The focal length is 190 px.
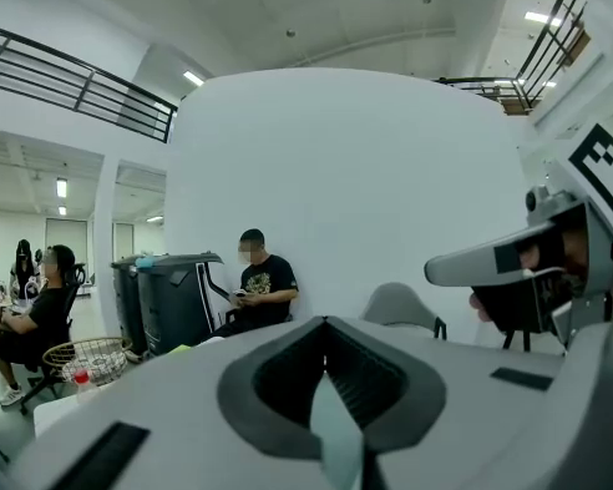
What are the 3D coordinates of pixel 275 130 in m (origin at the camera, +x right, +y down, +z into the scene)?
(-0.302, -1.067, 1.562)

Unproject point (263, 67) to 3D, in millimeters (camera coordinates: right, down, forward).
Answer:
(-1339, -4978, 3960)

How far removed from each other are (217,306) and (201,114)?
8.173 ft

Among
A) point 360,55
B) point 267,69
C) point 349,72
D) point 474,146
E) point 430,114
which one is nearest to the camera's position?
point 474,146

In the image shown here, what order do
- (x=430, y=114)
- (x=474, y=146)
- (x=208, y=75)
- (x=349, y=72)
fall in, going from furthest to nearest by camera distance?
(x=208, y=75) → (x=349, y=72) → (x=430, y=114) → (x=474, y=146)

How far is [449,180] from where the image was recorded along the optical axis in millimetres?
1011

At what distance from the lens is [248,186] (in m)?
1.704

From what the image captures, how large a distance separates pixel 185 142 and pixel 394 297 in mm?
3133

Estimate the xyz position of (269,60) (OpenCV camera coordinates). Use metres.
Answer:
(-1.127, -5.011, 3.725)

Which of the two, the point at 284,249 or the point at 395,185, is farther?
the point at 284,249

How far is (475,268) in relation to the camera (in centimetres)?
10.7

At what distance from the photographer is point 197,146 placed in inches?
81.91

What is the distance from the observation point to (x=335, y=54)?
11.466 ft

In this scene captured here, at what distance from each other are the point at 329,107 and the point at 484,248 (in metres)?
1.693

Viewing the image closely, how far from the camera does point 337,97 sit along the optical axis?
1297 millimetres

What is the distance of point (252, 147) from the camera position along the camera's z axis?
1.683 m

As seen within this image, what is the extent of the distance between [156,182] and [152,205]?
236.1 centimetres

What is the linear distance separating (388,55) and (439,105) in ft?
15.976

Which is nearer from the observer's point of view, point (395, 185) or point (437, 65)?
point (395, 185)

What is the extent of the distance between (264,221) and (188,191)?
52.02 inches

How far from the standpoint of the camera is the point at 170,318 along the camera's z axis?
1.133 meters

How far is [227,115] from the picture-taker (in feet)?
6.057

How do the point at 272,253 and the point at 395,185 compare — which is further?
the point at 272,253
